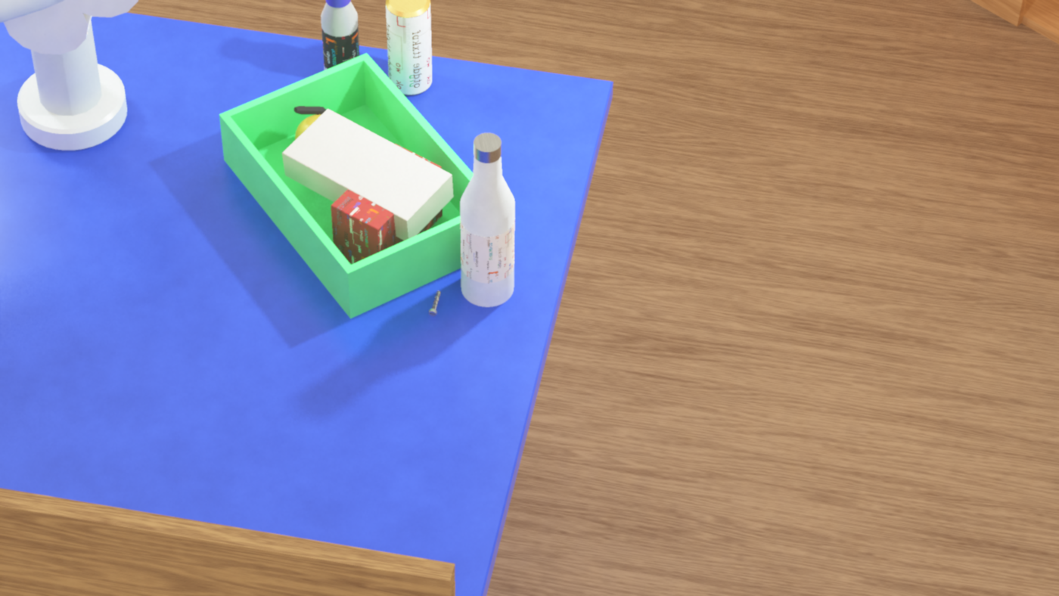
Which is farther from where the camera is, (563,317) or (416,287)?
(563,317)

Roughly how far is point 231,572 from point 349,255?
2.139 ft

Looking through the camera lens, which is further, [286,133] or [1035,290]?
[1035,290]

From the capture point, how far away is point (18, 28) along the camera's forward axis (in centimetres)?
290.1

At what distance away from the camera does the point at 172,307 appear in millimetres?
2866

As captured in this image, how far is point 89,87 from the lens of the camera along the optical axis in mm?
3008

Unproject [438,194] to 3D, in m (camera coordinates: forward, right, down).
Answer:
(2.880, -0.104, -0.118)

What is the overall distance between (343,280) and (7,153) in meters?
0.49

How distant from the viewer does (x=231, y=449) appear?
2.73 meters

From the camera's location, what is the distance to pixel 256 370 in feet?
9.20

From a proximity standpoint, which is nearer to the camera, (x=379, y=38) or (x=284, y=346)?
(x=284, y=346)

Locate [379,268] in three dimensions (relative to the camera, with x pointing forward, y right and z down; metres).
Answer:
(2.827, -0.167, -0.033)

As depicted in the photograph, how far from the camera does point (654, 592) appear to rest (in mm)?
3413

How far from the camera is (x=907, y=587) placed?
11.233 feet

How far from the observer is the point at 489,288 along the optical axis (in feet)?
9.35

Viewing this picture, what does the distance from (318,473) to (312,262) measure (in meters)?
0.29

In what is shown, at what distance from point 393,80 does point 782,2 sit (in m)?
1.29

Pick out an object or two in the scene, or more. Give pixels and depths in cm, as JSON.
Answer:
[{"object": "plug", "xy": [309, 110], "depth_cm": 299.0}, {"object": "can", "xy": [409, 45], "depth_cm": 303.8}]
